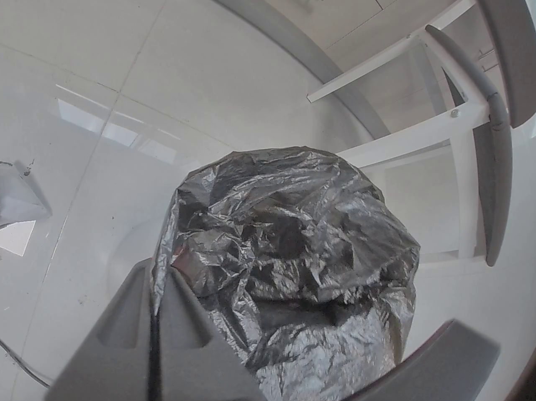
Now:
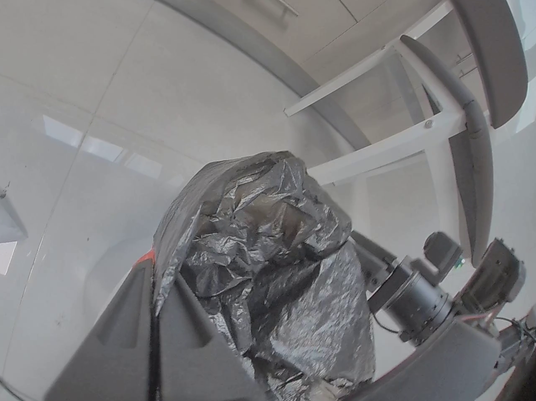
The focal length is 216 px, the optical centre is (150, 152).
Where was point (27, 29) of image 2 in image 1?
[49, 8]
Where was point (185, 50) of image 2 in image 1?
[209, 31]
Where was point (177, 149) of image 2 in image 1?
[202, 130]
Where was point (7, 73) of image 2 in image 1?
[30, 52]
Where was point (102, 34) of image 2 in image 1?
[125, 13]
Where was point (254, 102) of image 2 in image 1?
[277, 86]
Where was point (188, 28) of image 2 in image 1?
[211, 9]
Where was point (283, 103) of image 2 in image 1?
[305, 88]
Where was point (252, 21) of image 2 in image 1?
[276, 4]
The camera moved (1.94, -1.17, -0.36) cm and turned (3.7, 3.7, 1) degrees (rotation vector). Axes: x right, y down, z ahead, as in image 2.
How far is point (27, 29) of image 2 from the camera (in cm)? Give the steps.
Same point in image 1: (49, 8)
Lens distortion: too large to triangulate
Estimated depth ≈ 38.4 cm
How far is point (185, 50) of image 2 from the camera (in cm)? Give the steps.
Same point in image 1: (209, 31)
Lens distortion: too large to triangulate
Estimated depth ≈ 53.8 cm
